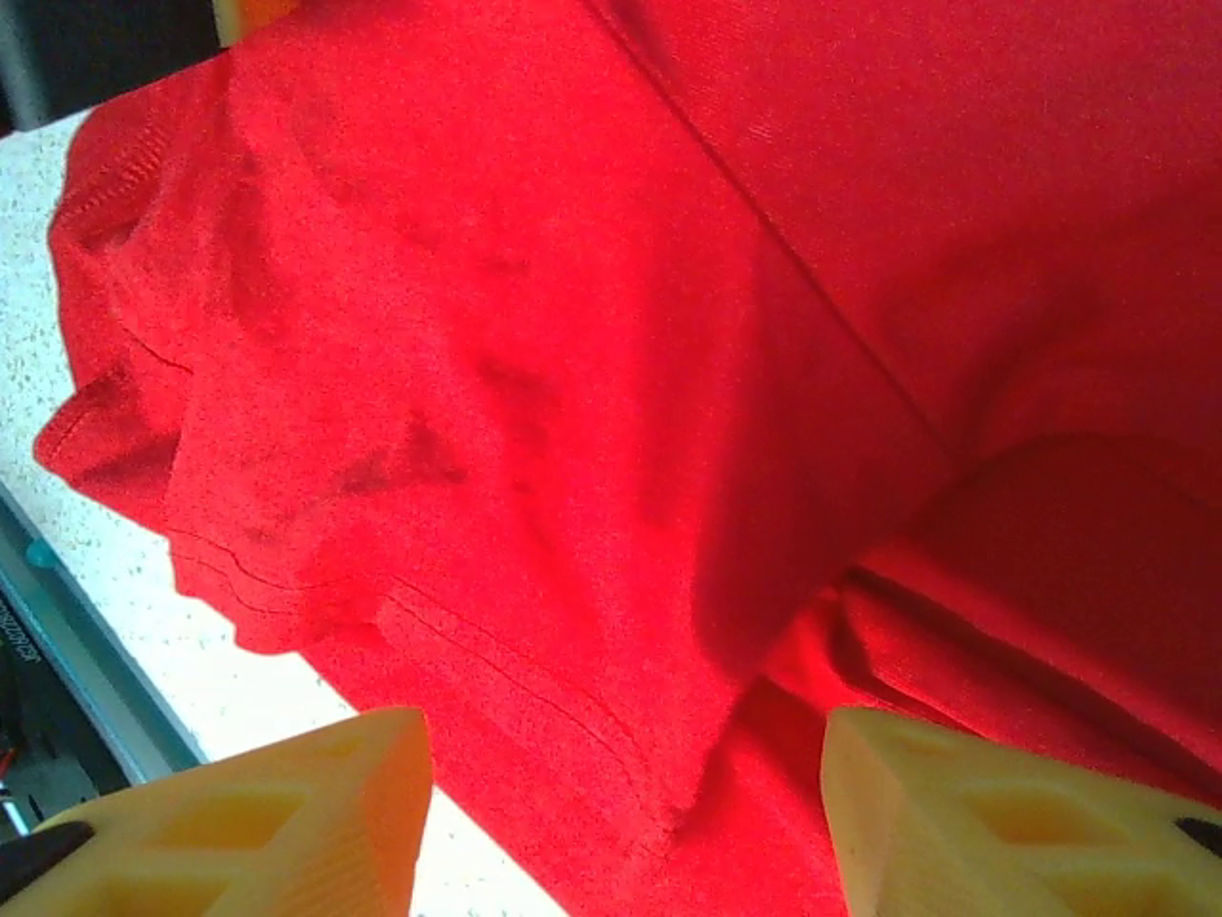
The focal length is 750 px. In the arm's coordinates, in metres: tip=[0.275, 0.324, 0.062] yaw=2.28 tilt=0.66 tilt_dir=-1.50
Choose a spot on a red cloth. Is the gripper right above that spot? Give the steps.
Red cloth: pixel (537, 354)
Going straight down, the gripper lands at: (728, 668)
Error right in the image ≈ -0.044 m
Error up in the image ≈ 0.053 m
Image right, in the arm's axes = (cos(yaw), sin(yaw)) = (cos(2.28), sin(2.28)) = (-0.651, 0.759)
Image up, in the arm's axes = (-sin(yaw), cos(yaw)) = (-0.759, -0.651)
Move = error right * image right + error up * image up = -0.044 * (-0.651, 0.759) + 0.053 * (-0.759, -0.651) = (-0.012, -0.068) m
Target = tip + move = (0.275, 0.324) + (-0.012, -0.068) = (0.263, 0.256) m
Length of the move = sqrt((-0.012)^2 + (-0.068)^2) = 0.069 m
Lined up (within 0.02 m)? 0.069 >= 0.02, so no
